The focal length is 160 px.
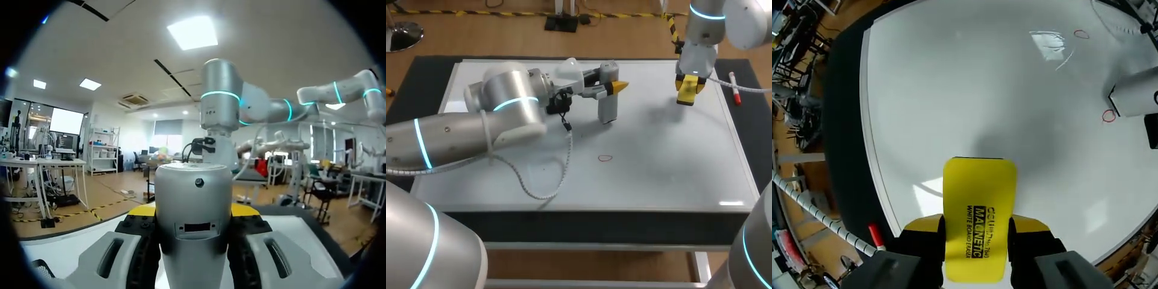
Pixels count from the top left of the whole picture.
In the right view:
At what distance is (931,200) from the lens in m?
0.185

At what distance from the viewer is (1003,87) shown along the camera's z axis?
0.180 metres

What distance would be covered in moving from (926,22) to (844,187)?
1.003ft

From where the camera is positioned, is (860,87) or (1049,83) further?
(860,87)

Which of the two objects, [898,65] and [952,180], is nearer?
[952,180]

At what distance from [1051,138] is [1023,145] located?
38 millimetres

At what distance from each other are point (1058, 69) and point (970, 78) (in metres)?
0.125

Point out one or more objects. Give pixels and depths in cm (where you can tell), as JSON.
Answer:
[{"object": "yellow eraser", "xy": [979, 216], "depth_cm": 9.3}, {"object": "red-capped marker pen", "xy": [877, 233], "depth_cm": 19.2}, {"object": "whiteboard", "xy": [980, 78], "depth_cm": 18.3}, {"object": "grey probe", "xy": [1152, 95]}, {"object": "dark desk", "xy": [847, 138], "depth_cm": 20.4}]

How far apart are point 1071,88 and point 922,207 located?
257 mm

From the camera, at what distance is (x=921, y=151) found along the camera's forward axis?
0.187 m

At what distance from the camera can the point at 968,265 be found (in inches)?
3.56

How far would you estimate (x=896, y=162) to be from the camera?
0.626ft

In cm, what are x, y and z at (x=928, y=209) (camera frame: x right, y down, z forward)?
(-4.8, 8.2, 18.5)

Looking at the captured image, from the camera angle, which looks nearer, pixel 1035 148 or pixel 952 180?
pixel 952 180

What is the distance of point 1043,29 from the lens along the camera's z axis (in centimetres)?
17.6

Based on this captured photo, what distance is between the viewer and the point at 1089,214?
0.529 ft

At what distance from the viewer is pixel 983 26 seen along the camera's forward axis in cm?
18.6

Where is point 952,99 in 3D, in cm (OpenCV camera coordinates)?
(-1.6, -5.4, 18.6)
